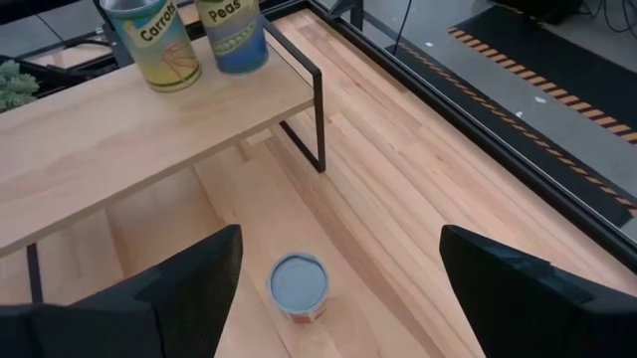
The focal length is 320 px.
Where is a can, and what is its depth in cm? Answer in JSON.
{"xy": [144, 19], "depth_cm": 31.8}
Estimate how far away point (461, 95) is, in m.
1.783
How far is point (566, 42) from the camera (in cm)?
198.4
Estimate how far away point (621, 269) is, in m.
0.382
